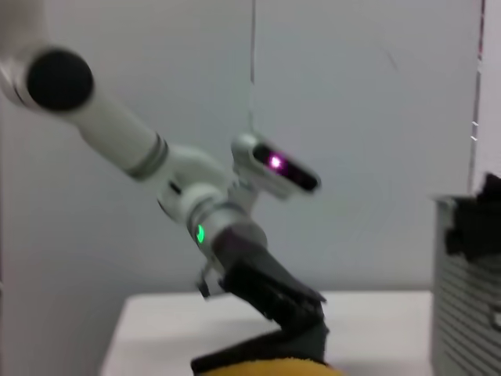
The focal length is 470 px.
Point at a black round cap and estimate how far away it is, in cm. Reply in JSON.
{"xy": [59, 82], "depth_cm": 41.4}
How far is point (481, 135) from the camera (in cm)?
84.1
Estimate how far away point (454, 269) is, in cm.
46.3
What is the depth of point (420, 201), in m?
0.861
